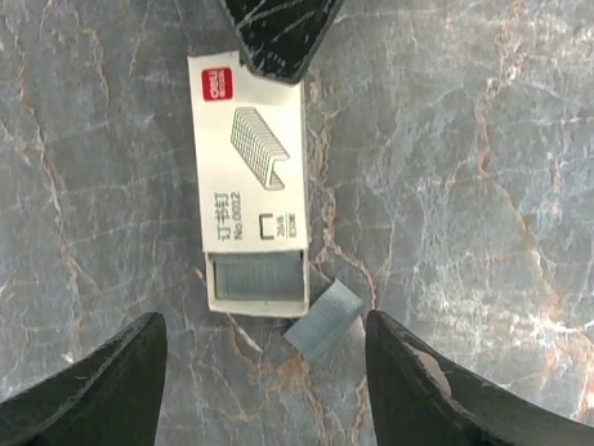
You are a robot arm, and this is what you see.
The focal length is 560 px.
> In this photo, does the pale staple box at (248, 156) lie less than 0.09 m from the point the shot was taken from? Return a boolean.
false
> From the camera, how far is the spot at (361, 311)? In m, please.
Close to 0.173 m.
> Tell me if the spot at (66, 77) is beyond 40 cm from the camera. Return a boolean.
false
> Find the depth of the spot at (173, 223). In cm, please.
Somewhere near 17.4 cm.
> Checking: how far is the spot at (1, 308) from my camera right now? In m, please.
Roughly 0.184 m.
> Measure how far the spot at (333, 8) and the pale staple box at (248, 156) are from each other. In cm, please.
approx 5.0 cm
